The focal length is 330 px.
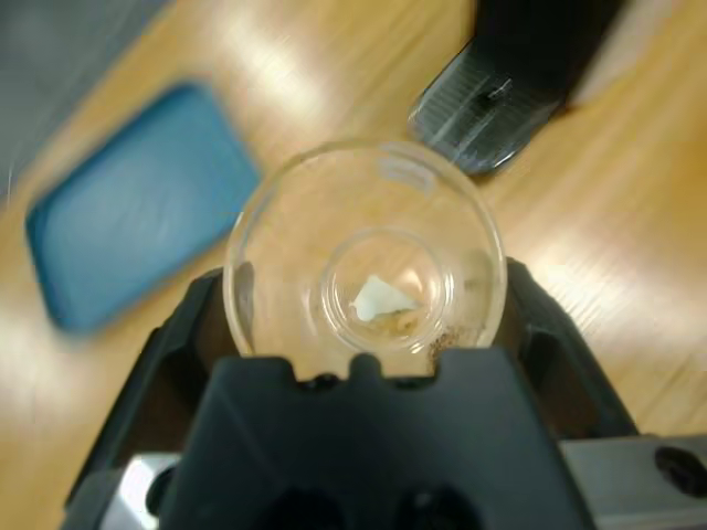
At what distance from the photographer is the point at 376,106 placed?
11.00 inches

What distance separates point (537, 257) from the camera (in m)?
0.233

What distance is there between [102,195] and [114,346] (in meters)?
0.152

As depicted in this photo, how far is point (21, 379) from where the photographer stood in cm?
31.3

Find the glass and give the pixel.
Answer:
(365, 258)

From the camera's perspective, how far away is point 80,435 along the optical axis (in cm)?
28.7

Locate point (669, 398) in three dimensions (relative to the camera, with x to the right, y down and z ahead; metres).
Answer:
(0.195, 0.070, 0.202)

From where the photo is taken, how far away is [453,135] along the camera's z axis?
23.6cm

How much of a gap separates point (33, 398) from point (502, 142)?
0.467 metres

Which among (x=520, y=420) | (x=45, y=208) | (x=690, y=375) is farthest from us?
(x=45, y=208)

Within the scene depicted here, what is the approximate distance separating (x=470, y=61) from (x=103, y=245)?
361 millimetres

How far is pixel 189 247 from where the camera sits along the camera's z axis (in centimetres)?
29.2

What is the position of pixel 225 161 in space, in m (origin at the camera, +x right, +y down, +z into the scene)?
(-0.124, -0.114, 0.300)

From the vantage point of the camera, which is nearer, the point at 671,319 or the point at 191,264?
the point at 671,319

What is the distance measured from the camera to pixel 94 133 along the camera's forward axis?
13.51 inches

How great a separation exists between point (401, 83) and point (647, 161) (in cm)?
19.5

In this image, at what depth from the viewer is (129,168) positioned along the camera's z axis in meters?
0.323

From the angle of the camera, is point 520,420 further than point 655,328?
No
